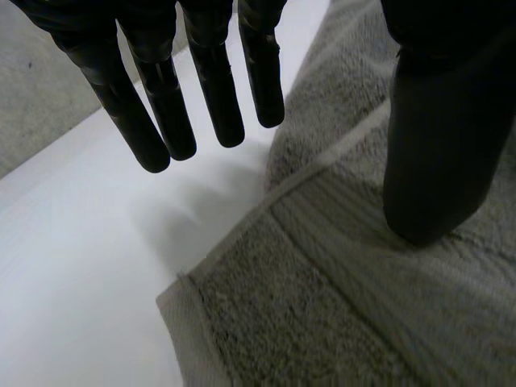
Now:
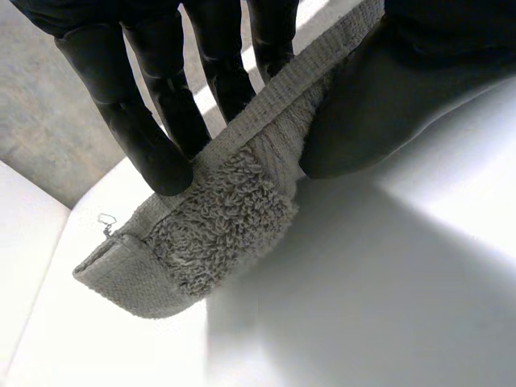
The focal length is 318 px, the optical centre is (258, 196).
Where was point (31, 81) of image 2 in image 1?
out of view
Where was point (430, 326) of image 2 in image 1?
out of view
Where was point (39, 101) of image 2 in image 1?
out of view
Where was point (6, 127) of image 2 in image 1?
out of view
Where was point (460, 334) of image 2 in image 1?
out of view
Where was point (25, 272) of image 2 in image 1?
out of view
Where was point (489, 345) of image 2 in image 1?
out of view
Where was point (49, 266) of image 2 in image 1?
out of view
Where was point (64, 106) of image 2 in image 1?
out of view
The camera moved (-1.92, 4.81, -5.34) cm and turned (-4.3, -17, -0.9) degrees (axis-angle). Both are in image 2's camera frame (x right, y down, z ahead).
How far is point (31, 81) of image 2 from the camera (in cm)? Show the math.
Match in image 1: out of view, so can't triangulate
Depth by eye ≈ 52.5 cm
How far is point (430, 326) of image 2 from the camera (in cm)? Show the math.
Match in image 1: out of view, so can't triangulate
Depth by eye ≈ 13.2 cm
